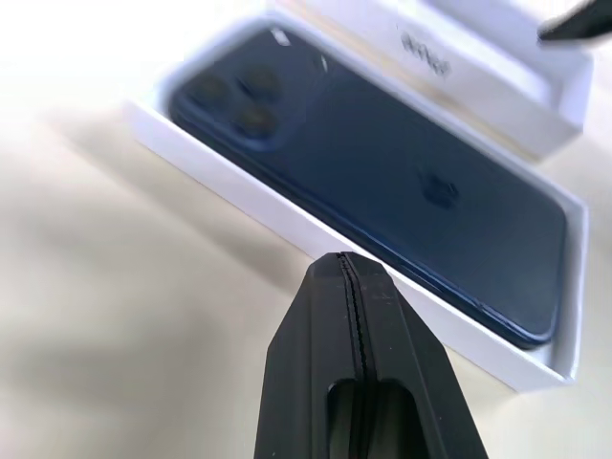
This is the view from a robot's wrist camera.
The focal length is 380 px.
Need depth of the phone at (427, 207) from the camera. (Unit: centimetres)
about 13.4 centimetres
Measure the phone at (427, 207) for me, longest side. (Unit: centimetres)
about 15.1 centimetres
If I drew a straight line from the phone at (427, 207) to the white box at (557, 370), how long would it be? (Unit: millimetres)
about 75 millimetres
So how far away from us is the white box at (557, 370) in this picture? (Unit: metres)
about 0.133 metres
